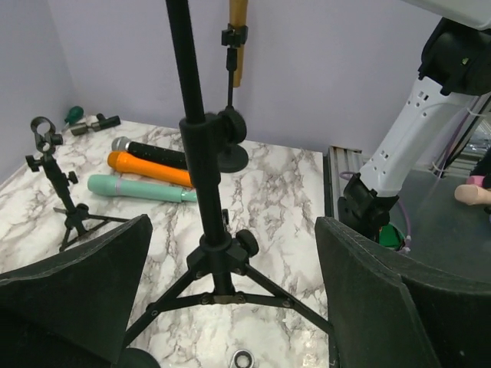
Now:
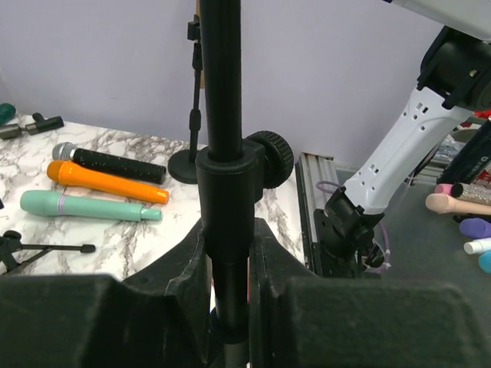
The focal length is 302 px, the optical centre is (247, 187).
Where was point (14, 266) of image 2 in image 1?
[83, 232]
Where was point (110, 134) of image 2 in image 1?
[157, 130]
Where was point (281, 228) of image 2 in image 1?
[305, 212]
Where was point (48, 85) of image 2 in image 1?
[109, 90]
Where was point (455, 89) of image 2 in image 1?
[450, 76]
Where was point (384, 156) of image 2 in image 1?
[392, 142]
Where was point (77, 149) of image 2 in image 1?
[131, 142]
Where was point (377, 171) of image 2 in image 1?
[386, 156]
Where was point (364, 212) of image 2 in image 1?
[378, 195]
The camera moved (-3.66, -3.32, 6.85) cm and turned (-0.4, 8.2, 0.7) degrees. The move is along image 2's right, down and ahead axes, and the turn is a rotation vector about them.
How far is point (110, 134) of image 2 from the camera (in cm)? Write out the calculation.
Match in image 1: (157, 130)
Lens distortion: small
Corrected for the turn = (157, 130) rotated by (0.4, -8.2, -0.7) degrees = (107, 126)
Shift in y = 126 − 134 = -8 px, too small to triangulate
Depth by eye ≈ 73.9 cm
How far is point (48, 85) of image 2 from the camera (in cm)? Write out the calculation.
Match in image 1: (109, 90)
Lens distortion: small
Corrected for the turn = (109, 90) rotated by (0.4, -8.2, -0.7) degrees = (51, 82)
Shift in x = 51 − 48 = 3 px, too small to triangulate
Depth by eye ≈ 71.2 cm
